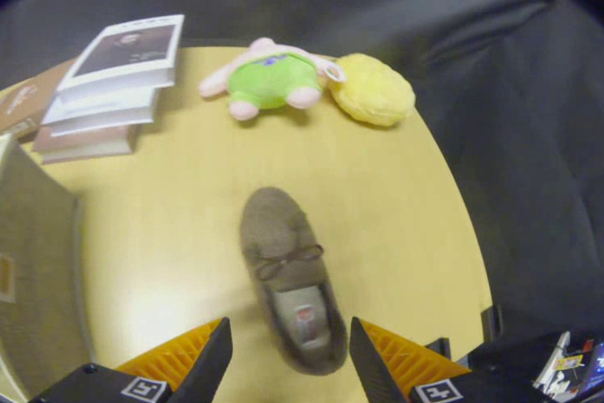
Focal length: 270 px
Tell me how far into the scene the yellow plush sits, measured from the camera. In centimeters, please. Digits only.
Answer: 39
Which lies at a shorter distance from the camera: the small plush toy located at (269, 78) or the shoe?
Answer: shoe
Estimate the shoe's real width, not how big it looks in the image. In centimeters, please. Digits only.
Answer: 7
